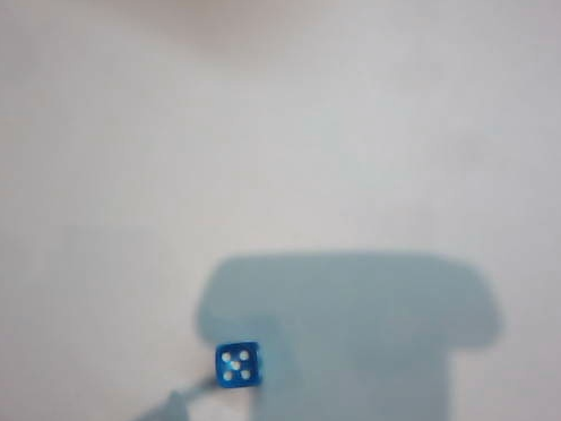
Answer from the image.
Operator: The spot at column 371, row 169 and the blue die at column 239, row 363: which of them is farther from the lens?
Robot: The spot at column 371, row 169
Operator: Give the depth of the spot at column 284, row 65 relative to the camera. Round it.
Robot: 0.17 meters
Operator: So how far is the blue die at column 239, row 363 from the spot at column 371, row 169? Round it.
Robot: 0.07 meters
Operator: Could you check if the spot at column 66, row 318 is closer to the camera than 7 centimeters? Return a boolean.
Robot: False
